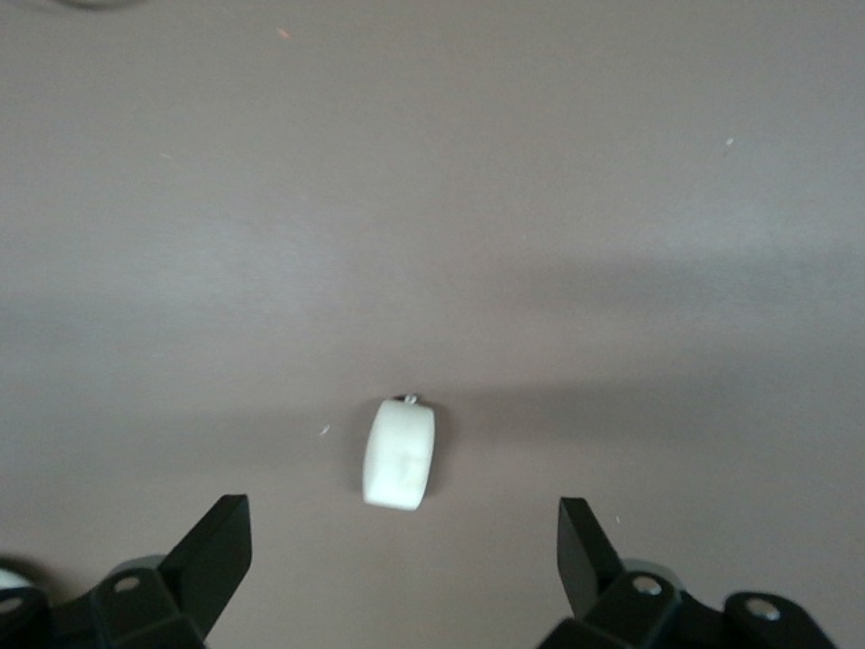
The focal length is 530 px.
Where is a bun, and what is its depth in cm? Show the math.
Location: (400, 457)
Edges: (389, 508), (408, 395)
Size in pixels = √((408 - 389)² + (508 - 395)²) = 115 px
True size ≈ 6.8 cm
Distance = focal length × true size / size in pixels = 530 × 6.8 / 115 = 31.3 cm
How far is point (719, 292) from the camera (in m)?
0.318
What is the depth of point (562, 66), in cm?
30.8
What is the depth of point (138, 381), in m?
0.332
